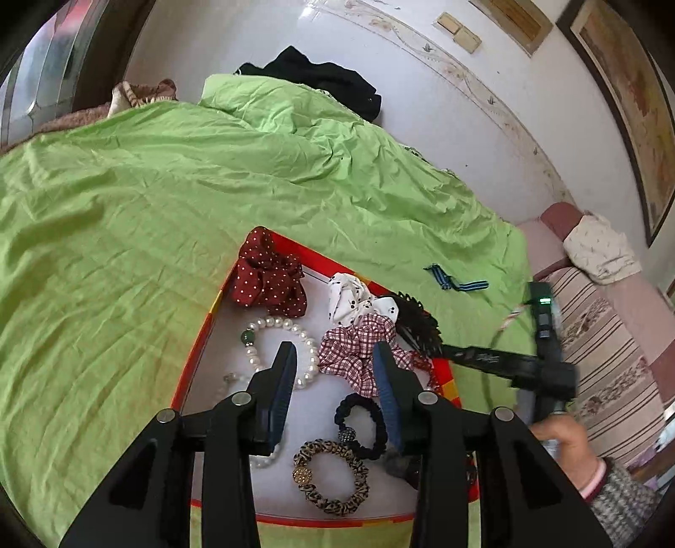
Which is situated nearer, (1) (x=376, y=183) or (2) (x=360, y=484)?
(2) (x=360, y=484)

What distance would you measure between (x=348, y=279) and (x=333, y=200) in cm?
29.8

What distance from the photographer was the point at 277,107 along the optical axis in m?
0.47

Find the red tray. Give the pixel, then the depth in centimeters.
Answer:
(198, 346), 15.5 centimeters

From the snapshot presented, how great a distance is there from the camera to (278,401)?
8.1cm

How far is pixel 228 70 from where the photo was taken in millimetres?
614

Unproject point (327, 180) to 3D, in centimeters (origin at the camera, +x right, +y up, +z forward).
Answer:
(-1.9, 22.1, 53.4)

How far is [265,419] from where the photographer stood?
71mm

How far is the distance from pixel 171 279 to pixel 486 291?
27.74 inches

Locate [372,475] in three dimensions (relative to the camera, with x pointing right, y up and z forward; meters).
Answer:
(0.029, -0.154, 0.162)

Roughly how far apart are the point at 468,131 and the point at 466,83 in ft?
0.62

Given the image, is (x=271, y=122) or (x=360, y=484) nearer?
(x=360, y=484)

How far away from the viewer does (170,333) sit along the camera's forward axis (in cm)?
16.3

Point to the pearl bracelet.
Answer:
[312, 352]

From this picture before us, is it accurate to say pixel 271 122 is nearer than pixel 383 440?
No

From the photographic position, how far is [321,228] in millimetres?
407

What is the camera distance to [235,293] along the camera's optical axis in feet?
0.63

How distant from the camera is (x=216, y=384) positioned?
157 mm

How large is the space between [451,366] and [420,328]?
0.10 meters
